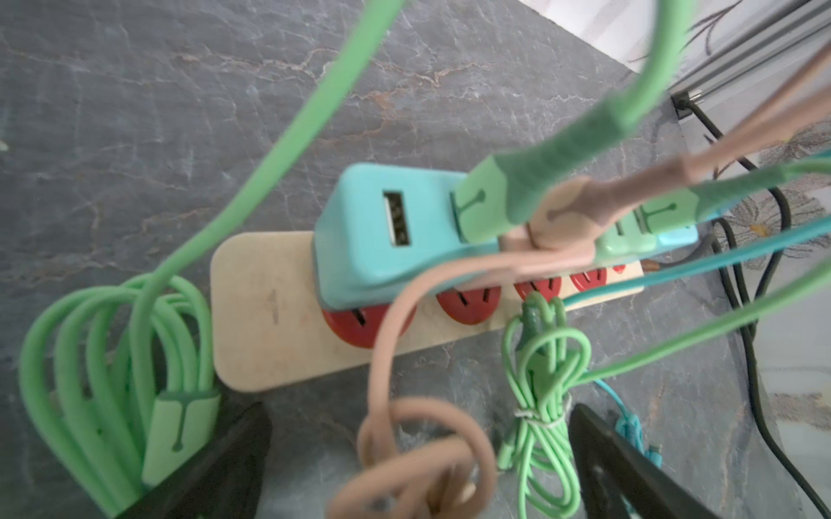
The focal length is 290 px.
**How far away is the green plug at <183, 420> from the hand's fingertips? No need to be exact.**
approx. 7 centimetres

